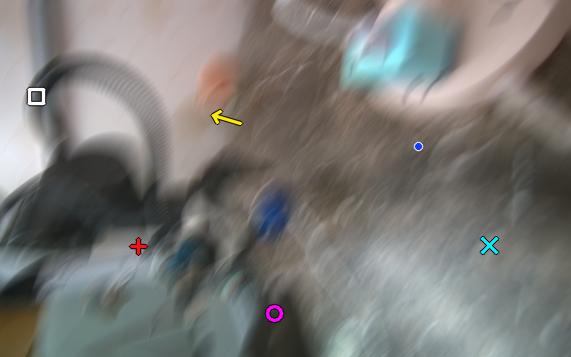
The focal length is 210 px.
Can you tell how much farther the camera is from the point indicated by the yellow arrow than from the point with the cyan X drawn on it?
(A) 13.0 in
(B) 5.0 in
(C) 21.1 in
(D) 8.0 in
C

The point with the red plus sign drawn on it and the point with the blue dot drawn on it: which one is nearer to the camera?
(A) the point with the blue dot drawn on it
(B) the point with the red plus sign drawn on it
A

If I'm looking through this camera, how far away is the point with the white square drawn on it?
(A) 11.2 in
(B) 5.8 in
B

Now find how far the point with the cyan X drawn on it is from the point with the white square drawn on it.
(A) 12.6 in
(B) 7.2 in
A

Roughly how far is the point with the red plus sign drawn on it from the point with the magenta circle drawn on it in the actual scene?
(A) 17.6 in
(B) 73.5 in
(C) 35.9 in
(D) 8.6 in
A

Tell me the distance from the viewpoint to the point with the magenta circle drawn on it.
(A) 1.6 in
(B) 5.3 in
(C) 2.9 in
C

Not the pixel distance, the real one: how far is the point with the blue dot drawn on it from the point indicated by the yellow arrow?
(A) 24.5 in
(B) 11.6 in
A

